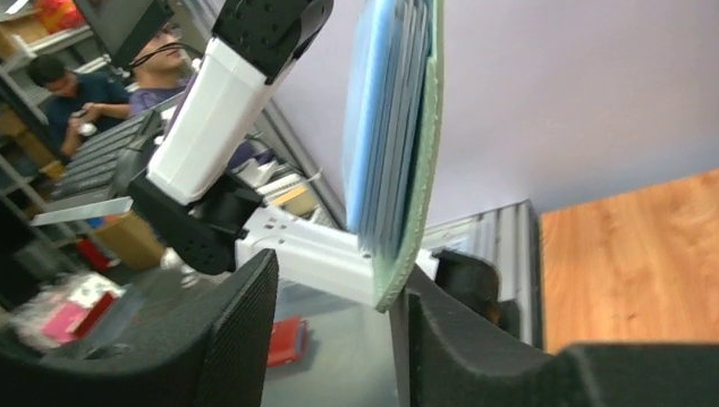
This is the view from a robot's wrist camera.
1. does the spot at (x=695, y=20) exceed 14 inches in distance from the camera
yes
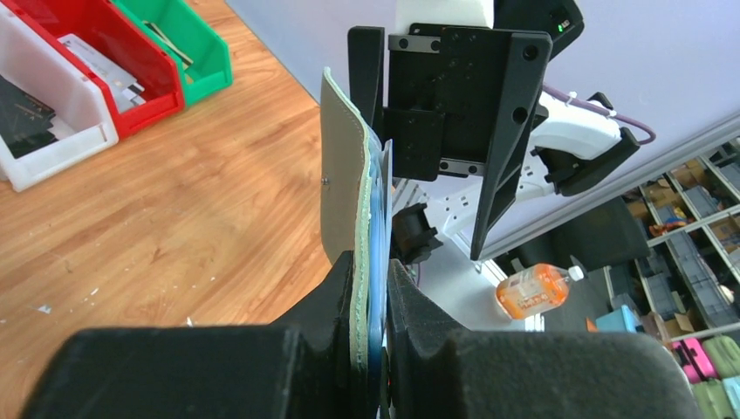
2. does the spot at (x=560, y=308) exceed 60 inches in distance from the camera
yes
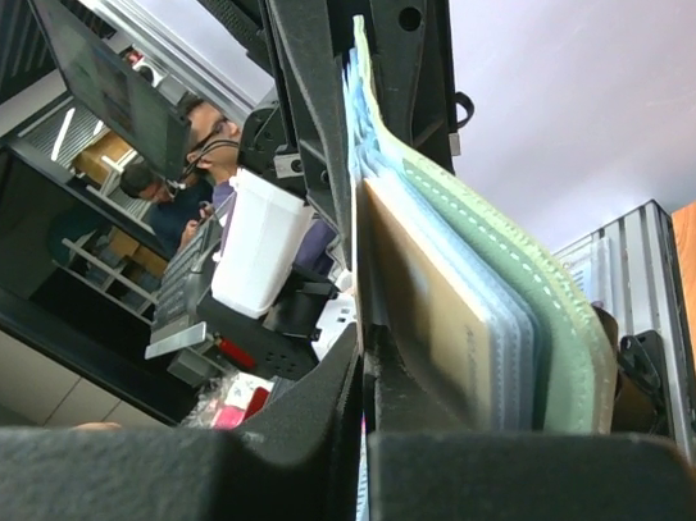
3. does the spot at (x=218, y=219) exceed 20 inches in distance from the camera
yes
